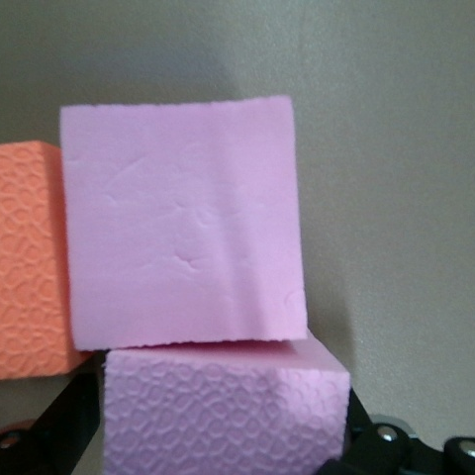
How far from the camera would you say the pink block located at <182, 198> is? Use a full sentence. The distance between the camera and the pink block located at <182, 198> comes out to 0.098 meters.
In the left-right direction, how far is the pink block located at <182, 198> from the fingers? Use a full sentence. Lining my fingers up with the pink block located at <182, 198> takes a sideways move of 0.004 meters left.
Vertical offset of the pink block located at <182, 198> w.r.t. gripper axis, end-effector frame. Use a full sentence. In the gripper's frame, the pink block located at <182, 198> sits relative to its pointing line, up or down, at 0.077 meters up.
